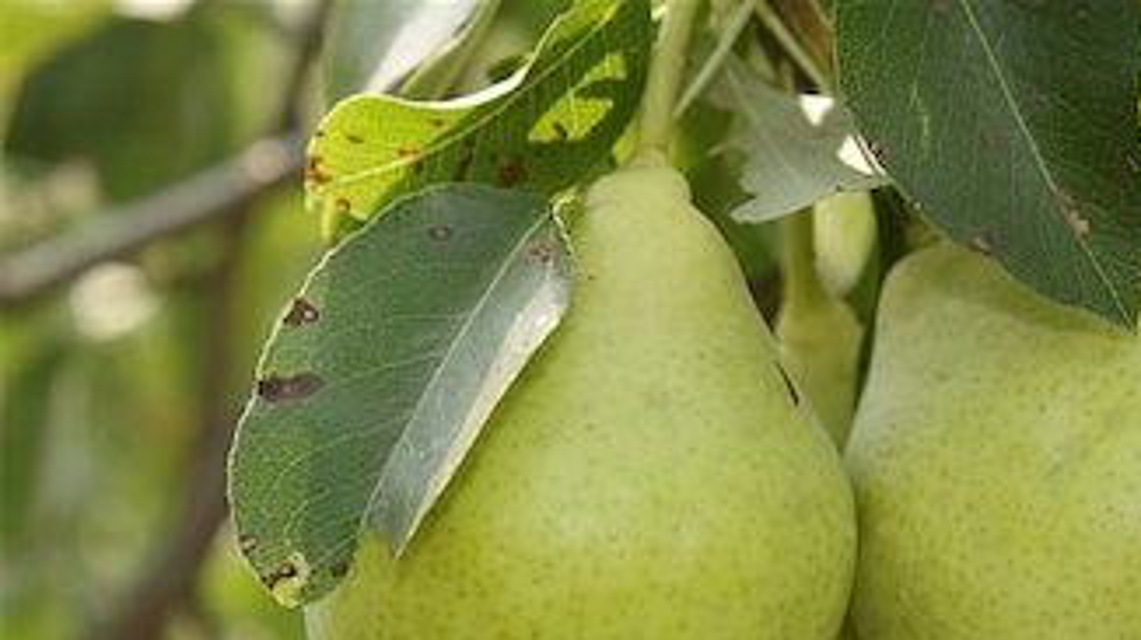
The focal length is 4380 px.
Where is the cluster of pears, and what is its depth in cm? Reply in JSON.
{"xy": [834, 564], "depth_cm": 60.5}
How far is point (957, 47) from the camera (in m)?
0.609
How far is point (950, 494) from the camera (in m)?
0.616
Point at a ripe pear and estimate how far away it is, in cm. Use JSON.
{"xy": [610, 547], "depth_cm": 58.3}
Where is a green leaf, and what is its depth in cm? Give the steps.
Location: (390, 375)
Endpoints: (253, 568), (519, 194)
Size in the image = √((519 - 253)² + (568 - 194)²) = 459 px
Real size ≈ 6.2 cm
Distance from the camera = focal length × real size / size in the image = 4380 × 6.2 / 459 = 59.2 cm
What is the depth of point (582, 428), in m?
0.589
